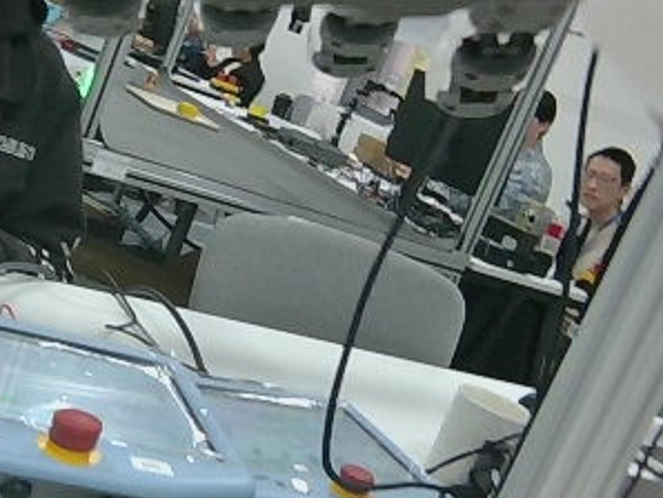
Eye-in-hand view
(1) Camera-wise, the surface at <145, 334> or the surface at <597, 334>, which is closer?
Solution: The closer one is the surface at <597, 334>.
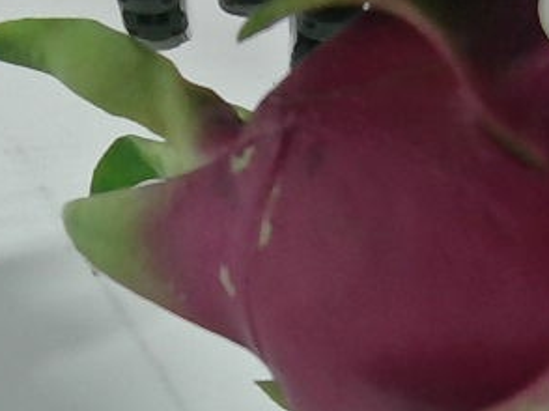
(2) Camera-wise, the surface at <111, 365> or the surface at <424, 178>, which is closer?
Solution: The closer one is the surface at <424, 178>.
